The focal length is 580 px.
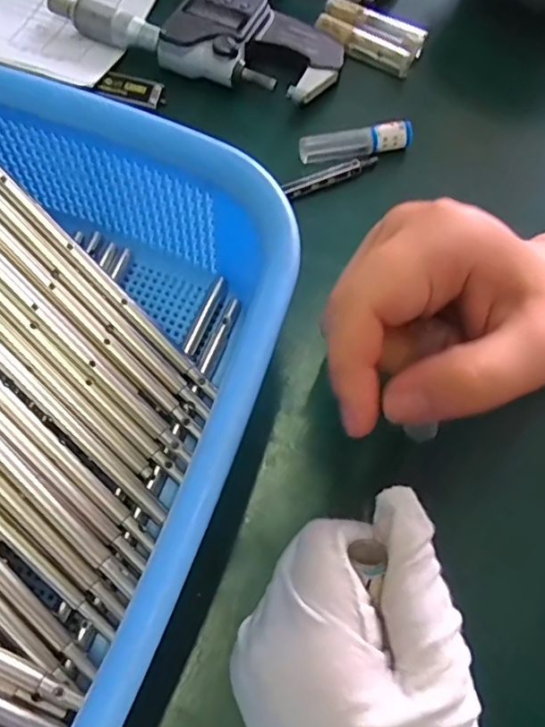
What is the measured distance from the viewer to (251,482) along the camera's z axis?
25.3 cm

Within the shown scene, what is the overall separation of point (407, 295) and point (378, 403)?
0.117ft

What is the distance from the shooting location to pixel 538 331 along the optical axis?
174 millimetres

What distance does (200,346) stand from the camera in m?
0.27

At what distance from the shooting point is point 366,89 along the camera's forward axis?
0.33 meters

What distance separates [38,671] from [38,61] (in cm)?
29.6

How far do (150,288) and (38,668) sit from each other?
0.17m

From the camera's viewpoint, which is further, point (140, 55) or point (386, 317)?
point (140, 55)

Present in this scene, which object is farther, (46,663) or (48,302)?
(48,302)

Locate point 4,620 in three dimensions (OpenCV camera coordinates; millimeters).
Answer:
(-97, 93, 207)

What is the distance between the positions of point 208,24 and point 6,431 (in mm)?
230

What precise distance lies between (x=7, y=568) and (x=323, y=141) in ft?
0.80

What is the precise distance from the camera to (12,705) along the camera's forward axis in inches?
7.74

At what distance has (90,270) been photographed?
239 millimetres

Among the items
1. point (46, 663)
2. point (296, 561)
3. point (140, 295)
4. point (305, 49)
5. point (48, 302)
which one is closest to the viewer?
point (296, 561)

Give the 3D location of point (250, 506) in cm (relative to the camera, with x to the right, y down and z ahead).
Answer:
(-1.0, 6.2, 24.8)

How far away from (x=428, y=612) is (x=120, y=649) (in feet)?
0.30

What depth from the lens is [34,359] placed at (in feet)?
0.75

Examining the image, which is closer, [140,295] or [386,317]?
[386,317]

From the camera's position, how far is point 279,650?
171 millimetres

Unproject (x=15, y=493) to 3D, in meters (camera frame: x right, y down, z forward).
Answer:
(-0.097, 0.049, 0.216)

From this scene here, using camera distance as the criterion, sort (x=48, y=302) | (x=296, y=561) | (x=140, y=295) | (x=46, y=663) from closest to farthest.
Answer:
(x=296, y=561)
(x=46, y=663)
(x=48, y=302)
(x=140, y=295)

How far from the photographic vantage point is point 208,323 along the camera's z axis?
0.27 metres
